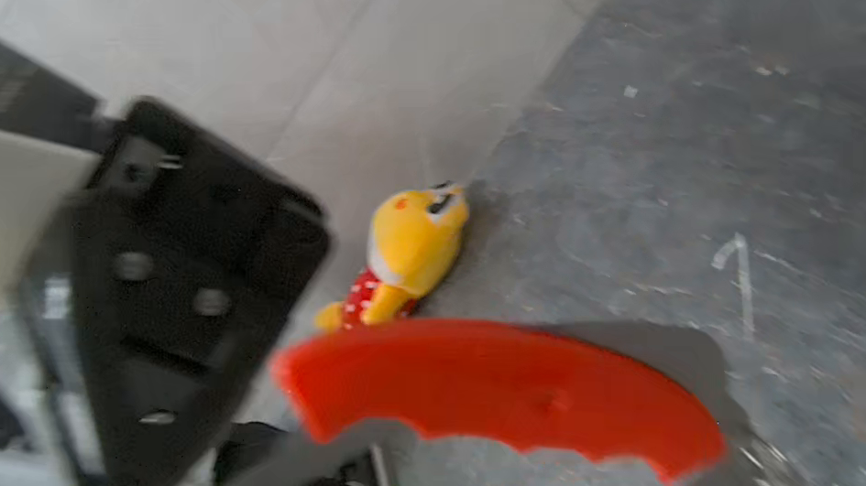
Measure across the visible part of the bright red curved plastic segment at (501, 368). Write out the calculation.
True size ≈ 2.4 cm
Opposite edges: (494, 439), (507, 324)
Apparent size = √((507 - 494)² + (439 - 324)²) = 116 px
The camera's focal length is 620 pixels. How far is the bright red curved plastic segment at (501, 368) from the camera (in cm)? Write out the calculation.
Distance = focal length × true size / apparent size = 620 × 2.4 / 116 = 12.8 cm
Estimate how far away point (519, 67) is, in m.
0.749
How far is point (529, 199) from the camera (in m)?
0.590
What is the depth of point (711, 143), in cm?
45.0
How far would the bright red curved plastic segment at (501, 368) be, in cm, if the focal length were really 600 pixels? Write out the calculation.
Distance = focal length × true size / apparent size = 600 × 2.4 / 116 = 12.4 cm
